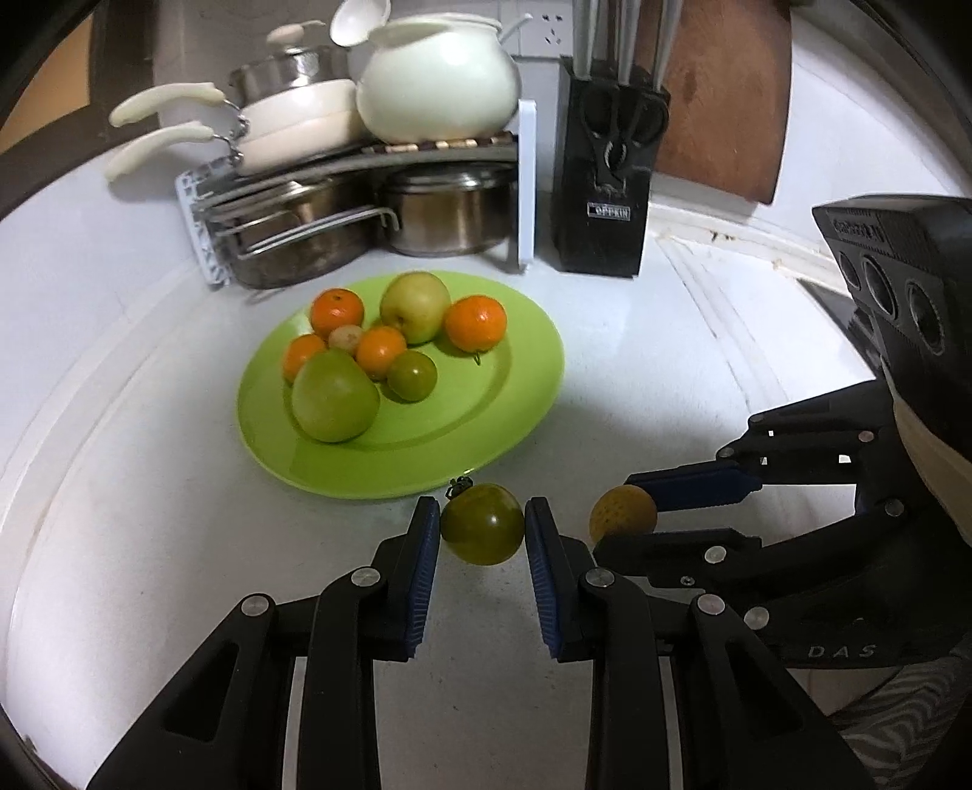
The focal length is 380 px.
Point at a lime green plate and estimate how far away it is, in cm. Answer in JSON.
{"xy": [480, 409], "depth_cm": 21.2}
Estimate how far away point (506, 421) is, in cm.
19.8
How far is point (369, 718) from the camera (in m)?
0.045
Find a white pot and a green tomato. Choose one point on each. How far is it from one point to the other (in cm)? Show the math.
White pot: pixel (423, 94), depth ~ 21.8 cm
Green tomato: pixel (413, 374), depth ~ 21.1 cm
Difference across the image ~ 23.6 cm
Depth difference = 21.8 - 21.1 = 0.7 cm
Total distance = sqrt(difference across the image**2 + depth difference**2) = sqrt(23.6**2 + 0.7**2) = 23.6 cm
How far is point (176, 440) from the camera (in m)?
0.212
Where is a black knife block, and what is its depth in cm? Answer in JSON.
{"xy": [599, 212], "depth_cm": 30.2}
